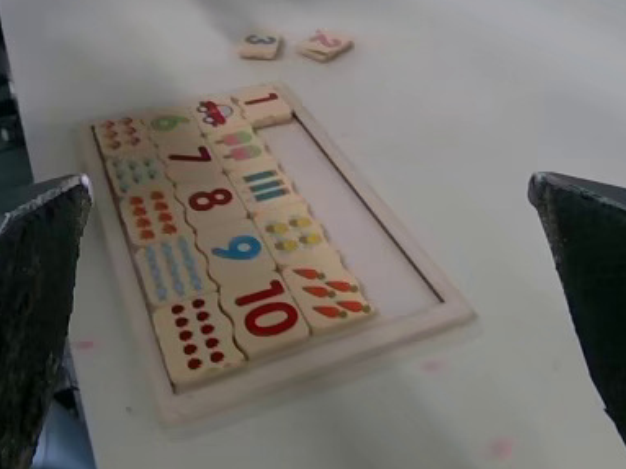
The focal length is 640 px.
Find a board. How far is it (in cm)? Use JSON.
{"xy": [306, 280], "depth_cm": 26.2}
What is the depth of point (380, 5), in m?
0.49
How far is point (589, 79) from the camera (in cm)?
39.2
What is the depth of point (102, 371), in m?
0.23
